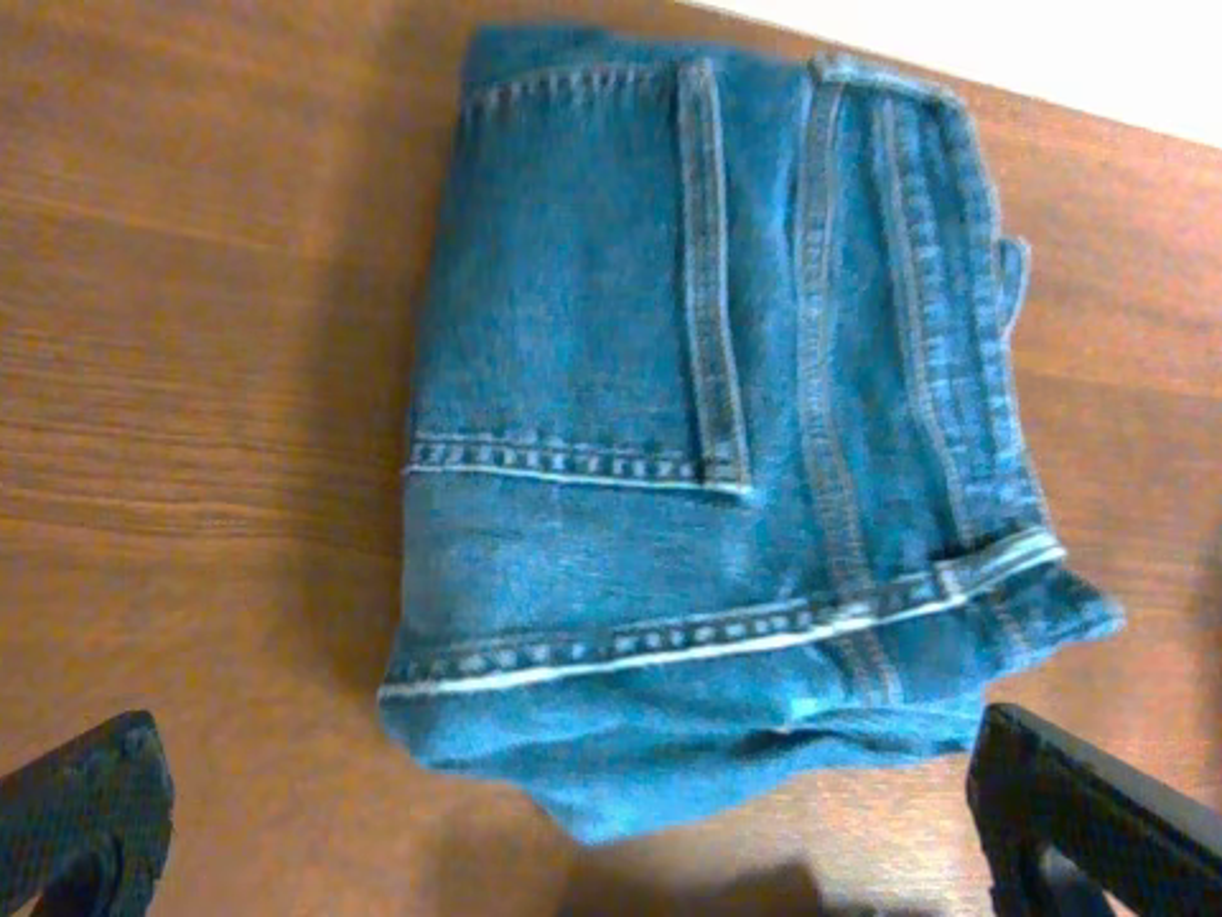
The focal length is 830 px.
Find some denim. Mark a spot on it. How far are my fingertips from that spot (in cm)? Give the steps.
Where the fingertips would meet: at (566, 753), depth ≈ 9.5 cm
Denim: at (734, 556), depth ≈ 25.1 cm
Forward = object depth − fingertip depth = 25.1 − 9.5 = 15.6 cm
Right of the fingertips ≈ 4.9 cm
Down from the fingertips ≈ -0.5 cm
Total distance = √(forward² + right² + down²) = √(15.6² + 4.9² + (-0.5)²) = 16.4 cm
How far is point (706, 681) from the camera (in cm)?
24.0
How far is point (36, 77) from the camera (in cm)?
27.5
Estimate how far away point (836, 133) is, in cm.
29.2
